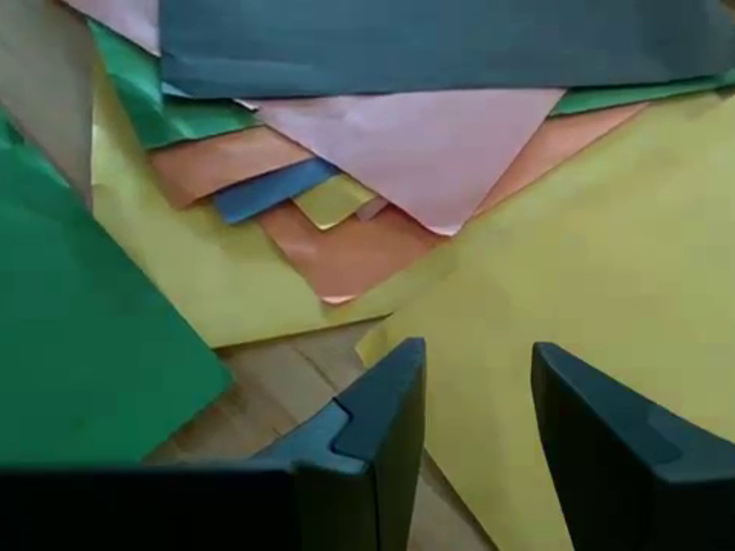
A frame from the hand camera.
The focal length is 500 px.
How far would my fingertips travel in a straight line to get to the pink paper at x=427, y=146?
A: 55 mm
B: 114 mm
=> B
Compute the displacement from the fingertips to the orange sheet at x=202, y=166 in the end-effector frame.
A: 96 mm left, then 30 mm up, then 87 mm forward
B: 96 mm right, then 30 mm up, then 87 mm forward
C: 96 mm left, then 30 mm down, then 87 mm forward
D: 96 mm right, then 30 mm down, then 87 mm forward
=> A
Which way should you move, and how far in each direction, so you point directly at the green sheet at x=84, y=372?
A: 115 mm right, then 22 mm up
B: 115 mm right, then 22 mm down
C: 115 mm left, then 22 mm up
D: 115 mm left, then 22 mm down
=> D
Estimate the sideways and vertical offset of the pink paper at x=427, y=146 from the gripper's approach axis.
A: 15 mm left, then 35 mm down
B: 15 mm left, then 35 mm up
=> B
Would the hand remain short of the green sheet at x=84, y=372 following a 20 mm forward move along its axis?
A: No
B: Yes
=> B
